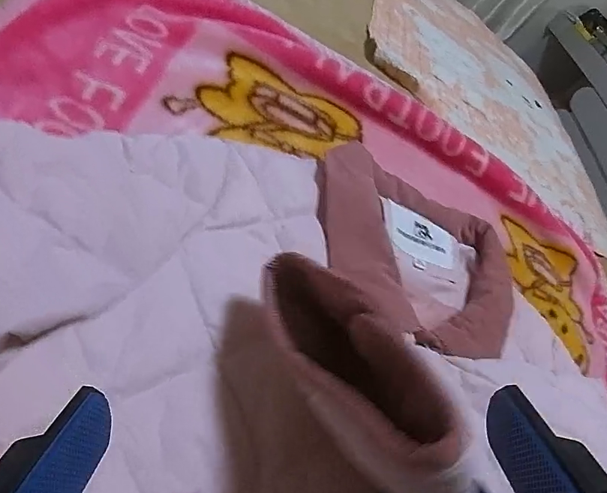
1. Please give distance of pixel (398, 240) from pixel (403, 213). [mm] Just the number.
35
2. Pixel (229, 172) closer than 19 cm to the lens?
no
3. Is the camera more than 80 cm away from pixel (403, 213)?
no
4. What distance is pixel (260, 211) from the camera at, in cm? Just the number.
32.3
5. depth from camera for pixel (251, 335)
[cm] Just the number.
27.0
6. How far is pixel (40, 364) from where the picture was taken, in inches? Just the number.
7.5
